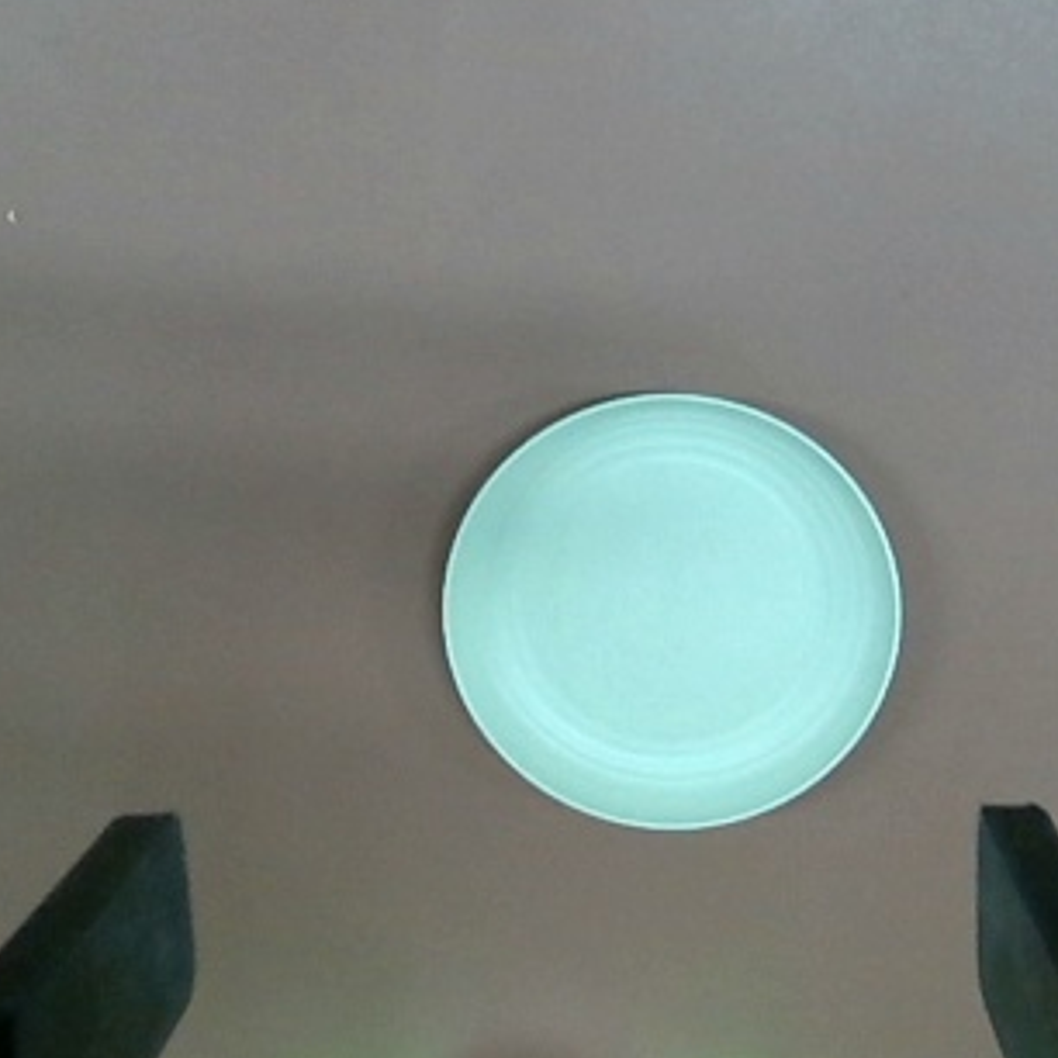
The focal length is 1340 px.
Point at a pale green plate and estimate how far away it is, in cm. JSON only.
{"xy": [675, 589], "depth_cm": 66.5}
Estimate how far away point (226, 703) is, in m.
0.690
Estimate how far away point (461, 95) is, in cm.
63.1
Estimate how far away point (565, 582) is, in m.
0.666
